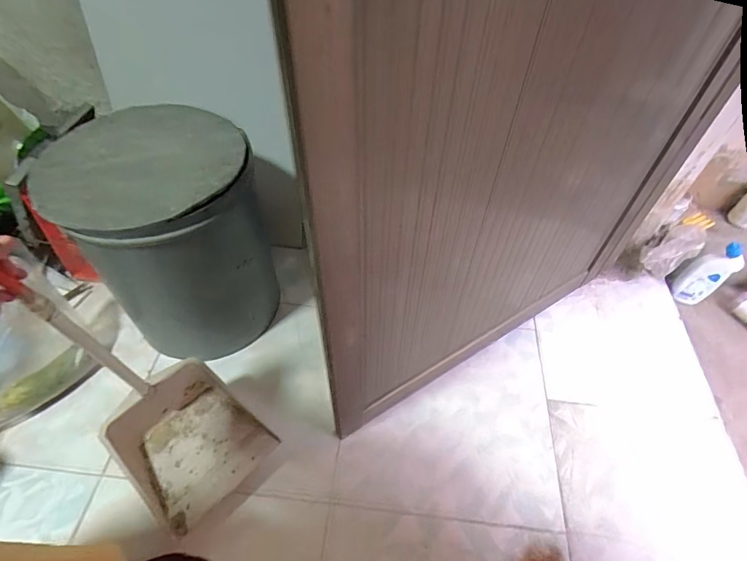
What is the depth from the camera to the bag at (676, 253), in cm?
117.6
